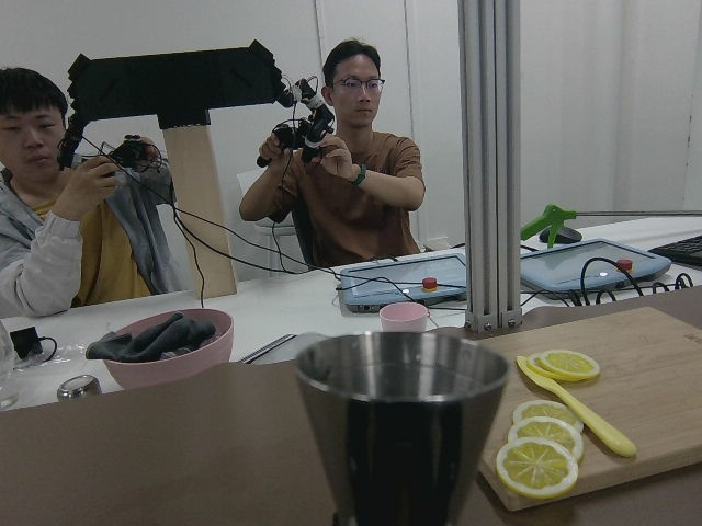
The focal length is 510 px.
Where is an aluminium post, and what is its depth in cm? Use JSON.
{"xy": [493, 164], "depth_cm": 58.9}
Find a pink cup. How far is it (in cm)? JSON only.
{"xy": [404, 316], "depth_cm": 82.6}
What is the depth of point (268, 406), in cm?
54.4
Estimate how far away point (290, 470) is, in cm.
44.4
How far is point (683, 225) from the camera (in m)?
1.384
